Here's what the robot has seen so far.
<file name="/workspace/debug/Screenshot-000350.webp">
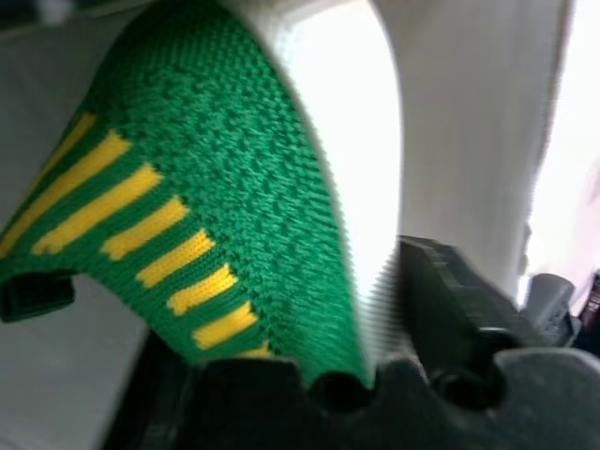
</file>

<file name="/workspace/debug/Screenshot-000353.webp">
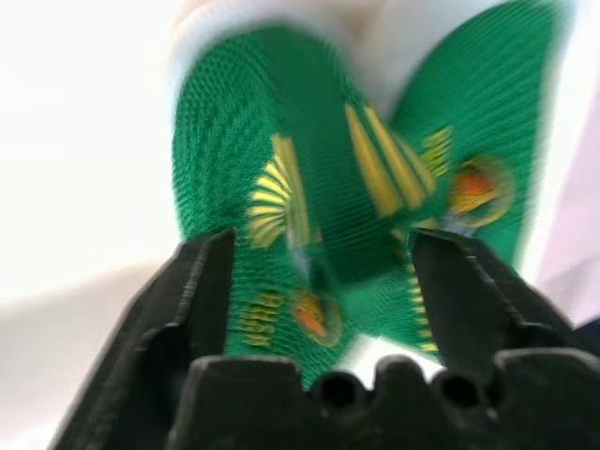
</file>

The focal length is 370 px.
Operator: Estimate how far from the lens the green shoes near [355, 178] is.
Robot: 10.5 centimetres
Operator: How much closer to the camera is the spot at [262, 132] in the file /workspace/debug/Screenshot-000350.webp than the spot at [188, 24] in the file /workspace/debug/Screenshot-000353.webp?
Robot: 3.4 centimetres
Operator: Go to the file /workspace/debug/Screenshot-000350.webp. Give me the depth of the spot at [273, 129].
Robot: 6.2 centimetres
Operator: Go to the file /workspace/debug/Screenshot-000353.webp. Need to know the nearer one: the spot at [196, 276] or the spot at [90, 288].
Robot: the spot at [196, 276]
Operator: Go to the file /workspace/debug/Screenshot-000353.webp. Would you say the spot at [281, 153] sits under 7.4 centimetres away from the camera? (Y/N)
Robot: N
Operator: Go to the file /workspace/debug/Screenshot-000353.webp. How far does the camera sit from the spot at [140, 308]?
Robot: 6.6 centimetres
